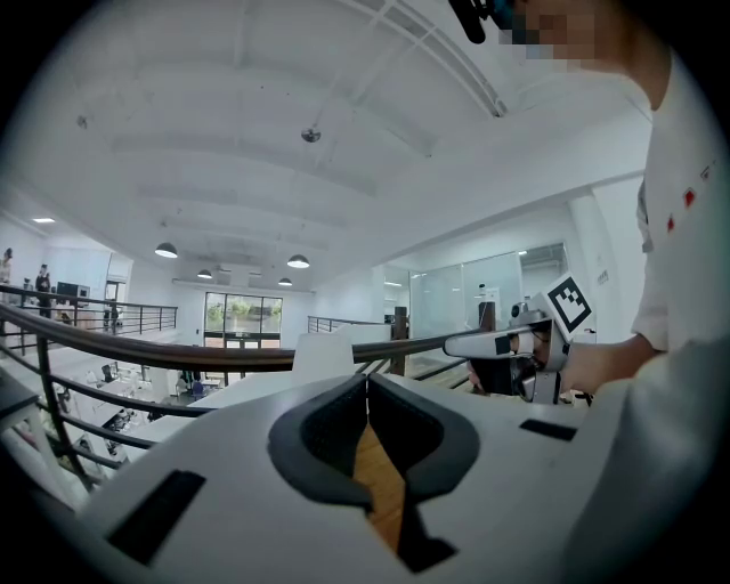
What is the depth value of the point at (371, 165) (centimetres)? 268 cm
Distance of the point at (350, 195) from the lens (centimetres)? 337 cm
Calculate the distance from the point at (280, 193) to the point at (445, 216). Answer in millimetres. 3225 mm
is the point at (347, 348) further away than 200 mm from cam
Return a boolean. True
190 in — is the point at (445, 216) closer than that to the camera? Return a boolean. True
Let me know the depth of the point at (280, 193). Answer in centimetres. 311 cm
